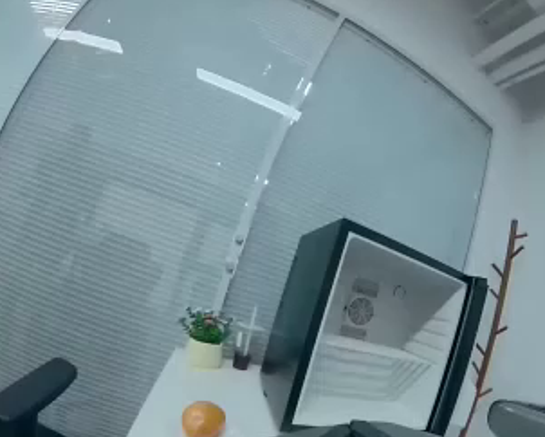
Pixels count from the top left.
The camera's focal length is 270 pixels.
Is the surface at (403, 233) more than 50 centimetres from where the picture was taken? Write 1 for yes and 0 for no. 1
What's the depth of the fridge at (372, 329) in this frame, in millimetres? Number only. 725
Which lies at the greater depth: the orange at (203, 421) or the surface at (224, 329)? surface at (224, 329)
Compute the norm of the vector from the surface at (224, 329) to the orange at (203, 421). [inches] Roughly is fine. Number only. 18
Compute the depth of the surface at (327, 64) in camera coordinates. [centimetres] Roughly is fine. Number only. 120
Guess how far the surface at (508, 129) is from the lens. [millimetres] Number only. 1358
